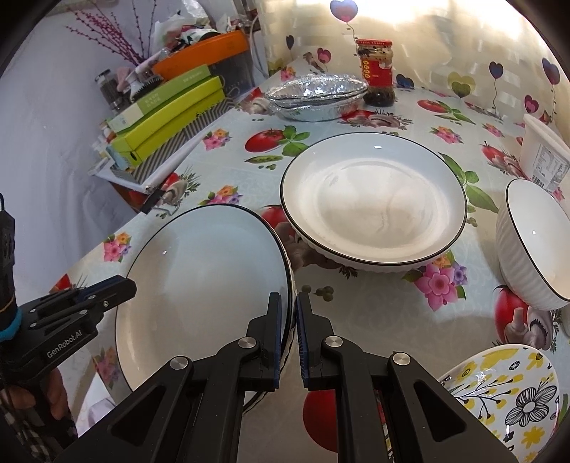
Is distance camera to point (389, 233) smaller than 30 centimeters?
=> Yes.
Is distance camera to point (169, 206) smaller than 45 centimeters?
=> Yes.
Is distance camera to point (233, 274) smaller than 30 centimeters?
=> Yes.
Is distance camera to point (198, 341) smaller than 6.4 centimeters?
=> No.
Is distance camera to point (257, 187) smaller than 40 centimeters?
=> Yes.
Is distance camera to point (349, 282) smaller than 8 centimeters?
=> No.
